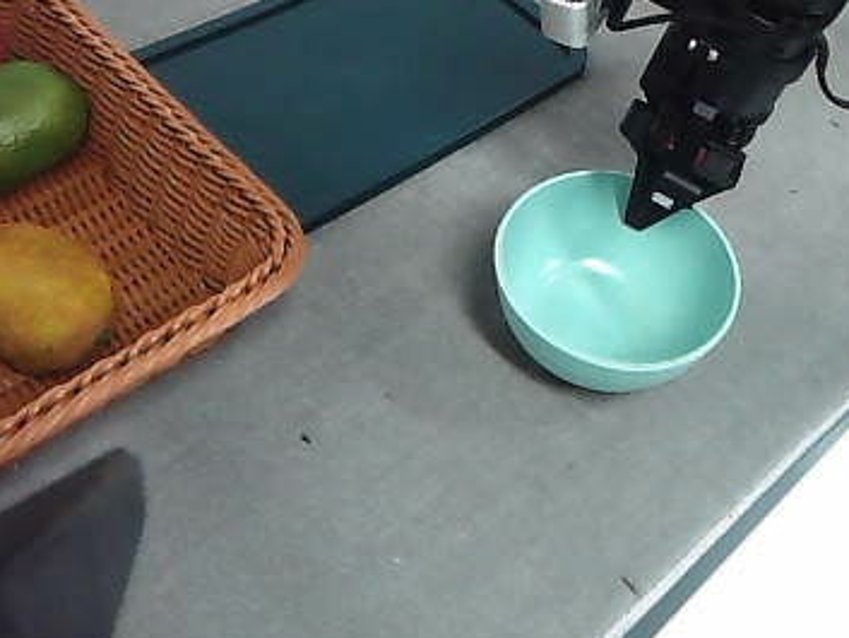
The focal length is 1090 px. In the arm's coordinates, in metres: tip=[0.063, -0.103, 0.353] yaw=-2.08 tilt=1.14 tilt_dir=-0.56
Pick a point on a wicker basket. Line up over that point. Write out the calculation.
Wicker basket: pixel (198, 237)
Spot straight below the gripper: below the image
Gap right in the image ≈ -0.140 m
Gap up in the image ≈ 0.295 m
Image right, in the arm's axes = (cos(yaw), sin(yaw)) = (cos(-2.08), sin(-2.08)) = (-0.487, -0.873)
Image up, in the arm's axes = (-sin(yaw), cos(yaw)) = (0.873, -0.487)
Move = gap right * image right + gap up * image up = -0.140 * (-0.487, -0.873) + 0.295 * (0.873, -0.487) = (0.326, -0.021) m
New position = tip + move = (0.063, -0.103) + (0.326, -0.021) = (0.389, -0.124) m
Length of the move = sqrt(0.326^2 + (-0.021)^2) = 0.327 m
Lined up already (within 0.02 m)? 0.327 >= 0.02, so no
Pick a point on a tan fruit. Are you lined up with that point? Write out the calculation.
Tan fruit: pixel (32, 297)
Spot straight below the gripper: below the image
Gap right in the image ≈ -0.190 m
Gap up in the image ≈ 0.231 m
Image right, in the arm's axes = (cos(yaw), sin(yaw)) = (cos(-2.08), sin(-2.08)) = (-0.487, -0.873)
Image up, in the arm's axes = (-sin(yaw), cos(yaw)) = (0.873, -0.487)
Move = gap right * image right + gap up * image up = -0.190 * (-0.487, -0.873) + 0.231 * (0.873, -0.487) = (0.294, 0.053) m
New position = tip + move = (0.063, -0.103) + (0.294, 0.053) = (0.357, -0.050) m
Length of the move = sqrt(0.294^2 + 0.053^2) = 0.299 m
Lined up (within 0.02 m)? 0.299 >= 0.02, so no
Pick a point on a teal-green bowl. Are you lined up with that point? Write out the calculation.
Teal-green bowl: pixel (619, 297)
Spot straight below the gripper: below the image
Gap right in the image ≈ 0.072 m
Gap up in the image ≈ 0.302 m
Image right, in the arm's axes = (cos(yaw), sin(yaw)) = (cos(-2.08), sin(-2.08)) = (-0.487, -0.873)
Image up, in the arm's axes = (-sin(yaw), cos(yaw)) = (0.873, -0.487)
Move = gap right * image right + gap up * image up = 0.072 * (-0.487, -0.873) + 0.302 * (0.873, -0.487) = (0.229, -0.210) m
New position = tip + move = (0.063, -0.103) + (0.229, -0.210) = (0.292, -0.313) m
Length of the move = sqrt(0.229^2 + (-0.210)^2) = 0.311 m
Lined up (within 0.02 m)? 0.311 >= 0.02, so no
